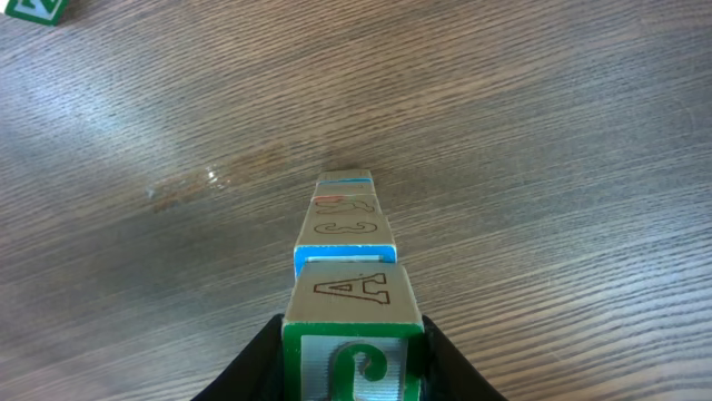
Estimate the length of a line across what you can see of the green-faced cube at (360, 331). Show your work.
Physical size ≈ 2.9 cm
Endpoints: (283, 331), (422, 331)
Size in pixels = 422 - 283 = 139 px
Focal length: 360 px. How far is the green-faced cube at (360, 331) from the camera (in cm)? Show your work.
Distance = focal length × physical size / size in pixels = 360 × 2.9 / 139 = 7.5 cm
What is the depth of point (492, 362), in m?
0.26
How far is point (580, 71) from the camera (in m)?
0.21
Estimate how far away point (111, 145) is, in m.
0.21
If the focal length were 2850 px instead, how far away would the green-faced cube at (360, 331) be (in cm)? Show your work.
Distance = focal length × physical size / size in pixels = 2850 × 2.9 / 139 = 59.5 cm
